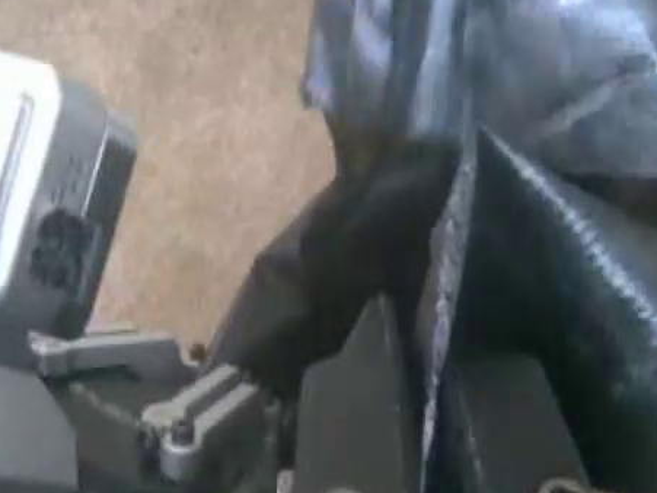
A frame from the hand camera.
### How far is the spot at (168,241) from where the picture was taken in centimeters? Answer in JSON.
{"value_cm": 66}

### How far does the camera sit from the spot at (127,286) in centimeters? Answer in JSON.
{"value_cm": 65}

### Relative to the camera, is the spot at (225,153) farther off than the spot at (35,43)? Answer in JSON.
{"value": false}

### Is it more than 92cm from the camera to the spot at (206,269)? Answer in JSON.
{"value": false}

